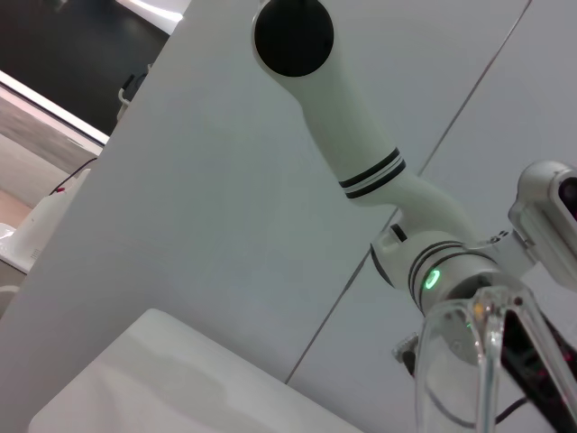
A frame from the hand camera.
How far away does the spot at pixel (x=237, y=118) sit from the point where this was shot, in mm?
Depth: 720 mm.
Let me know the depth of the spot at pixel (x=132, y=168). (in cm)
About 72.8 cm from the camera.
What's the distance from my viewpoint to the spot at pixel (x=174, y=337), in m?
Maybe 0.659 m.
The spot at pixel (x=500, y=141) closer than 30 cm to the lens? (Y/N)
N
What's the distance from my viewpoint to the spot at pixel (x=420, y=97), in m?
Somewhere near 0.713 m.
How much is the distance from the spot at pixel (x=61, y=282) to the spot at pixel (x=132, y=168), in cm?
Best guess: 18.4 cm.
